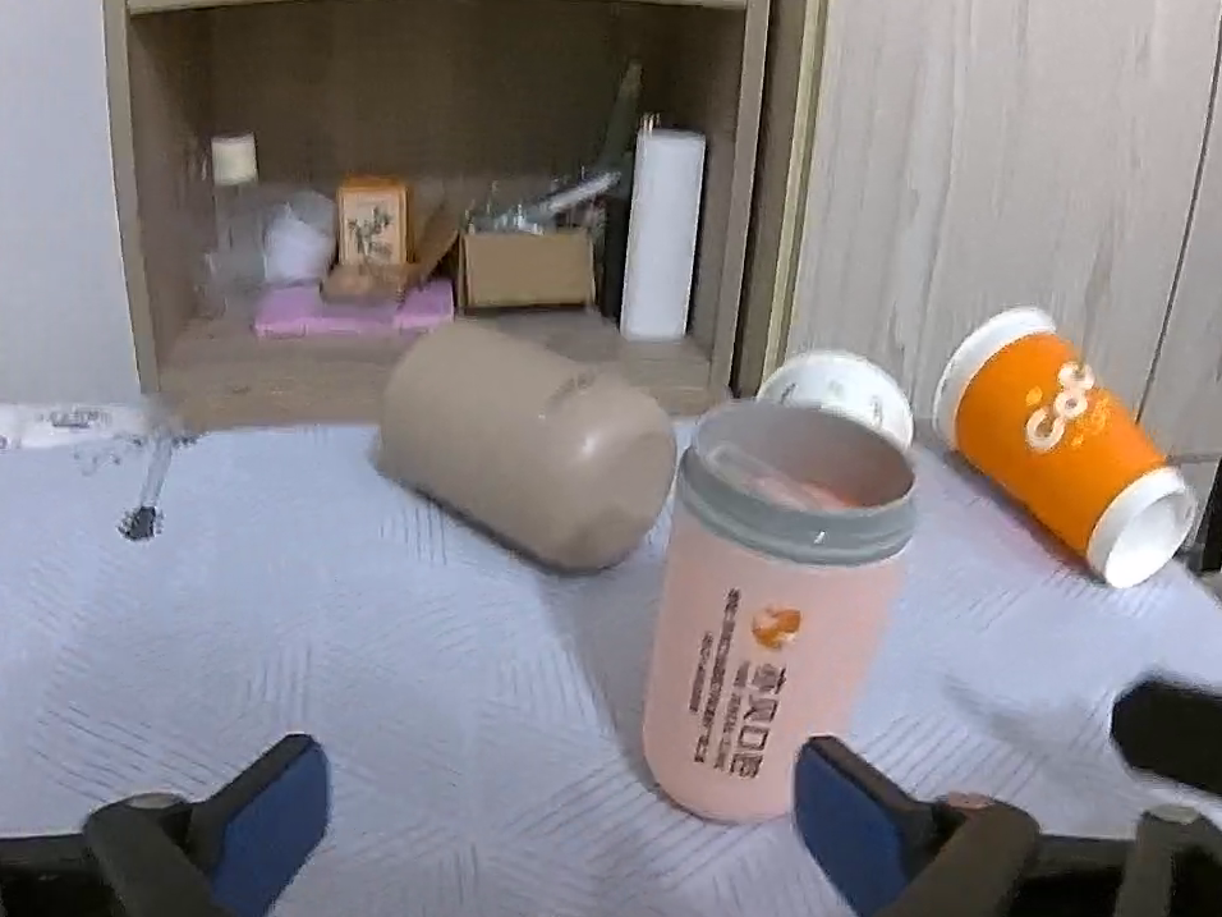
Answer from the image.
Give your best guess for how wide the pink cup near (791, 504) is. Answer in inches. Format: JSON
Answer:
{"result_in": 2.3}
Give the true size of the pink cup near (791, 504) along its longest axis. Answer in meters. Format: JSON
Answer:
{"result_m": 0.116}
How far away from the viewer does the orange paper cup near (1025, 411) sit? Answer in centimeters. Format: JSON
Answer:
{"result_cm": 41.6}
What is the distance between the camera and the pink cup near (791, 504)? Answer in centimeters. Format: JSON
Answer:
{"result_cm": 21.0}
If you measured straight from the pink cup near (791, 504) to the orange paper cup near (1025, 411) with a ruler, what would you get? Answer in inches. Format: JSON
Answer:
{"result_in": 10.7}
